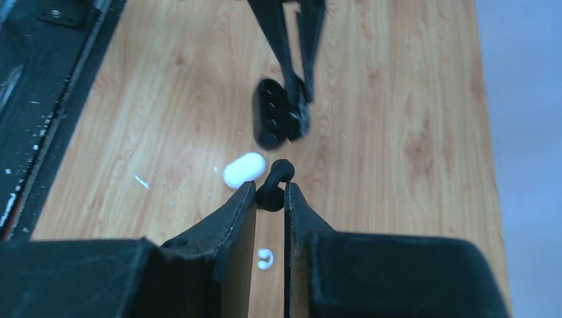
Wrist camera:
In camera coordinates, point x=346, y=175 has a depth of 18.3 inches.
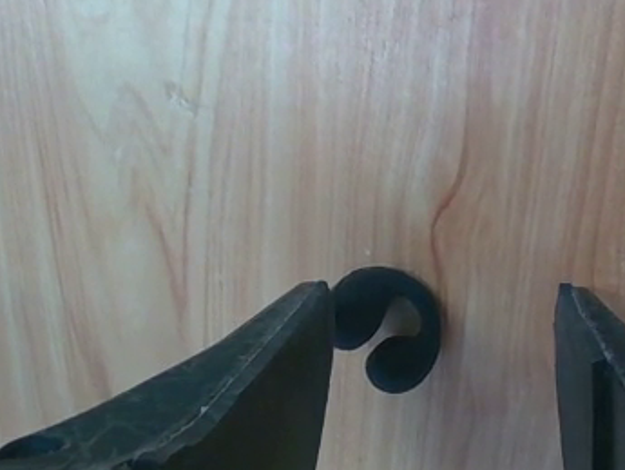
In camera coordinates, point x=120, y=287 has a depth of 7.9 inches.
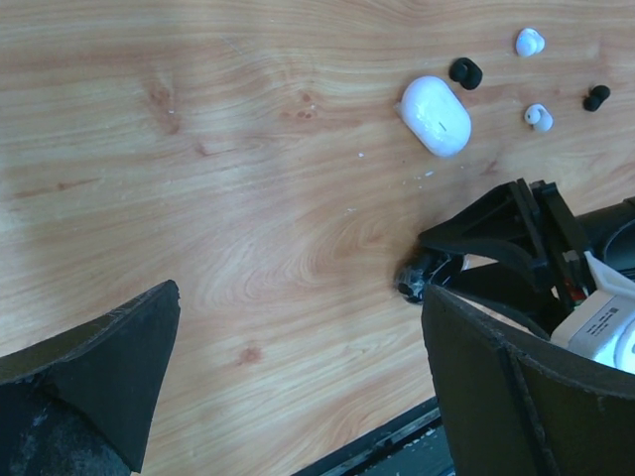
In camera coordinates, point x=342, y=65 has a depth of 11.4 inches.
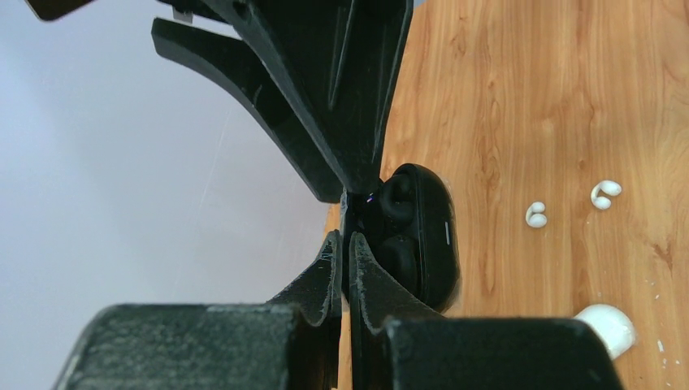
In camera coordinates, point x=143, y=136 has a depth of 19.8 inches.
